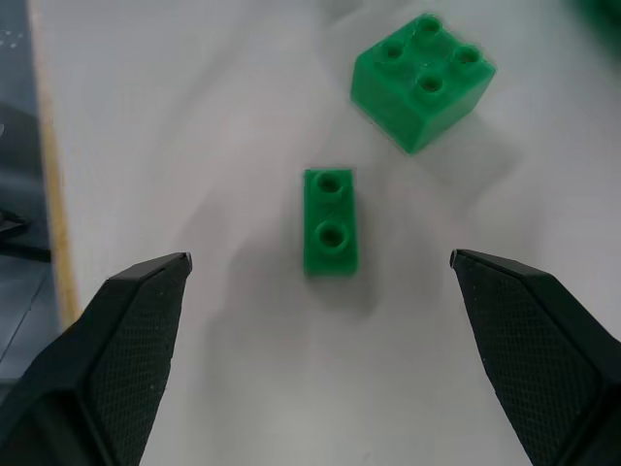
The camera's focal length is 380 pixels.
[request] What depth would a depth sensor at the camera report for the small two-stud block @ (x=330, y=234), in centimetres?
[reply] 11.3
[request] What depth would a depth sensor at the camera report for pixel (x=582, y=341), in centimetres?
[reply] 6.1
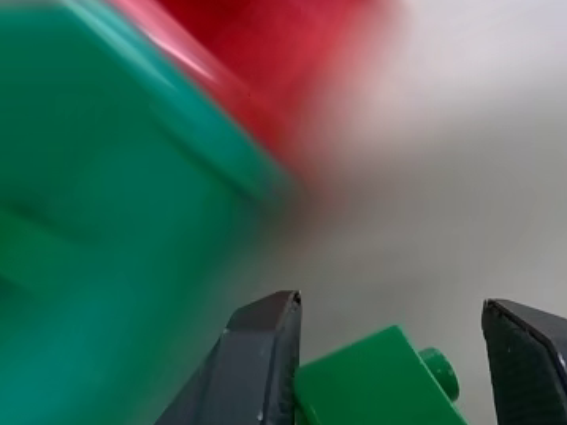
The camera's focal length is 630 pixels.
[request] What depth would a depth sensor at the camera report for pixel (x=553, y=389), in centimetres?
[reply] 7.0
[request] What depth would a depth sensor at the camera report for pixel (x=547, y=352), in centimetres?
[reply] 7.5
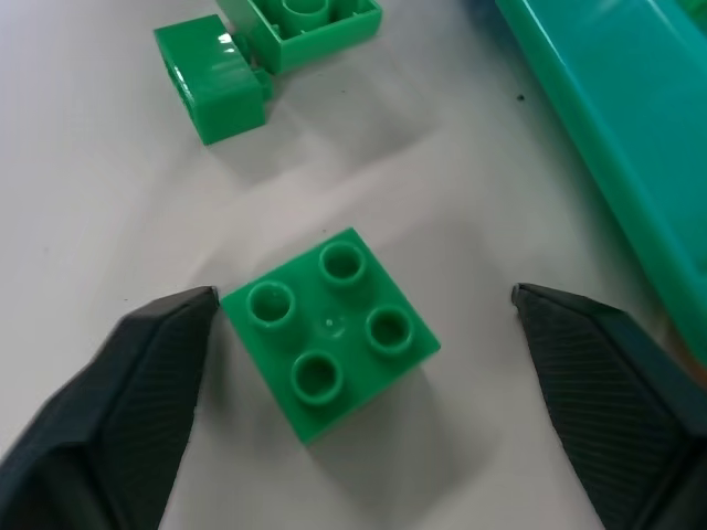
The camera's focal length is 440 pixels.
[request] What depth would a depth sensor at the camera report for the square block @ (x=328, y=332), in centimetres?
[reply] 8.2
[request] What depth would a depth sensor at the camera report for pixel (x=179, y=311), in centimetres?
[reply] 8.0
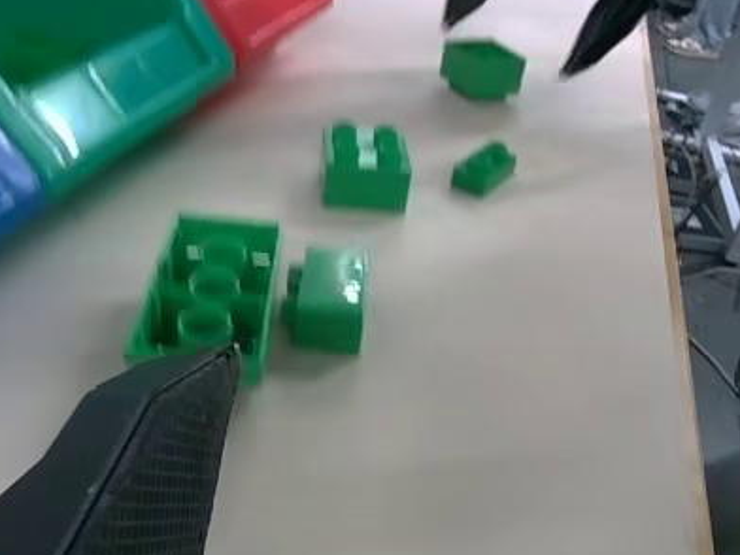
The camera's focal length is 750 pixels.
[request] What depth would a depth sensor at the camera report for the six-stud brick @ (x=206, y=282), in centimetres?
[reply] 20.2
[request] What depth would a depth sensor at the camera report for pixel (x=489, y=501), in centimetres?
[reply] 17.7
